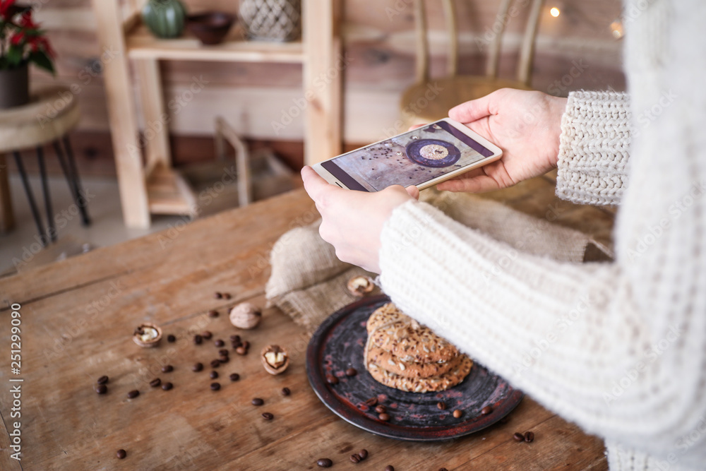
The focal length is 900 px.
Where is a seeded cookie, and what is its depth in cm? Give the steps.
Pixel: (421, 382)
Opposite edges: (375, 379), (467, 375)
Apparent size = √((467 - 375)² + (379 - 375)²) = 92 px
Real size ≈ 8.3 cm
Depth = focal length × real size / apparent size = 900 × 8.3 / 92 = 81.2 cm
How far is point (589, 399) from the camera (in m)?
0.619
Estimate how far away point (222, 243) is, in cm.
101.3
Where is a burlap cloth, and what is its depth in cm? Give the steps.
Pixel: (330, 277)
Opposite edges: (267, 283), (603, 246)
Apparent size = √((603 - 267)² + (283 - 246)²) = 338 px
Real size ≈ 36.2 cm
Depth = focal length × real size / apparent size = 900 × 36.2 / 338 = 96.4 cm
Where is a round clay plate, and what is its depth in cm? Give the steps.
Pixel: (399, 405)
Opposite edges: (306, 352), (495, 422)
Apparent size = √((495 - 306)² + (422 - 352)²) = 202 px
Real size ≈ 18.1 cm
Depth = focal length × real size / apparent size = 900 × 18.1 / 202 = 80.6 cm
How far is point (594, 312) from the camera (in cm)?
61.2
